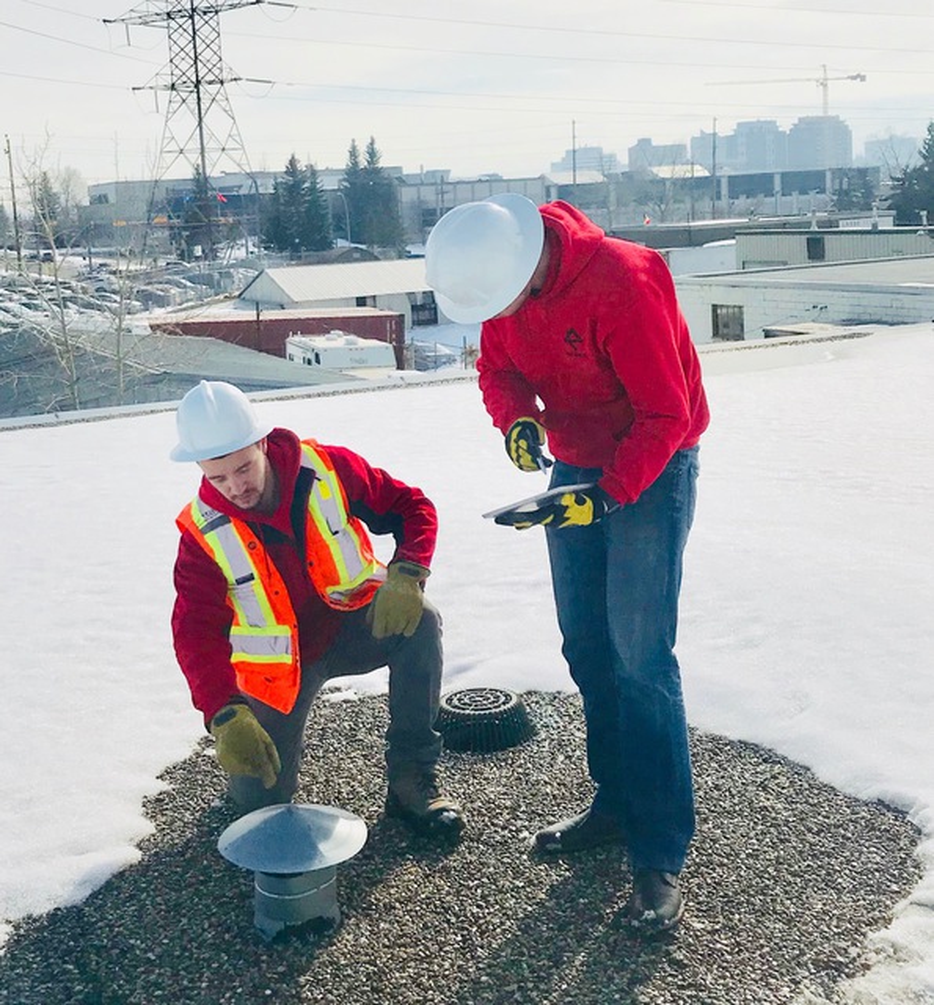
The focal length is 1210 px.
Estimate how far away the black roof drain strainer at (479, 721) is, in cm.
387.1
